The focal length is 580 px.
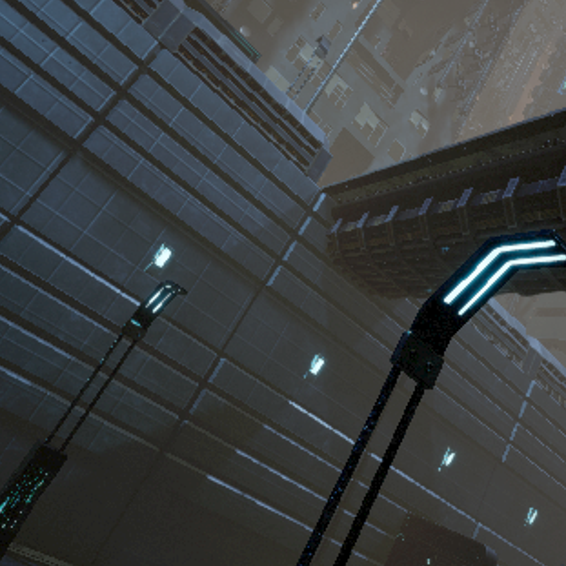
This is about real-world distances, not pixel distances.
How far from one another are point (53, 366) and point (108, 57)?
305 inches

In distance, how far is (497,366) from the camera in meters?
21.6

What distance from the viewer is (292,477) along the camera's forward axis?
17531mm

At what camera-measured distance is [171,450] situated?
15.8 metres

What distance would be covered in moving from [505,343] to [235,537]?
12.7 metres

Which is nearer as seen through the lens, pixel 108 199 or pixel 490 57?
pixel 108 199

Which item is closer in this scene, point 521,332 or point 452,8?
point 521,332

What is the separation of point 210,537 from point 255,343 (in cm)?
539

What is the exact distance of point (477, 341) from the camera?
21.1m

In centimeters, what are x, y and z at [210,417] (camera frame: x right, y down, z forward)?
(-184, 365, 1623)

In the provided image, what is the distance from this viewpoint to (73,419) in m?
14.7

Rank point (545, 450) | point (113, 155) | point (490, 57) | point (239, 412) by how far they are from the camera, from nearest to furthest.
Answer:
point (113, 155), point (239, 412), point (545, 450), point (490, 57)

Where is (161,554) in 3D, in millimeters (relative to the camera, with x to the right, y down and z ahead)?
(-3016, 7013, 15706)

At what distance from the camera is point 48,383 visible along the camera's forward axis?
14.5m

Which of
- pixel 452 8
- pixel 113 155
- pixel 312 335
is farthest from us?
pixel 452 8

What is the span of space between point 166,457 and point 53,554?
3.19 meters

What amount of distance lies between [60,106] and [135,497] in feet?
32.2

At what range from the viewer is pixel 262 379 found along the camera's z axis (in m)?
17.5

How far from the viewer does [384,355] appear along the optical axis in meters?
19.1

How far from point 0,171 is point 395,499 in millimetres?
14899

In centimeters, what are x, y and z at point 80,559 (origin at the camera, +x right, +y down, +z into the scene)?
(-470, 663, 1484)

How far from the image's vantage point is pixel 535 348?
23.9 metres
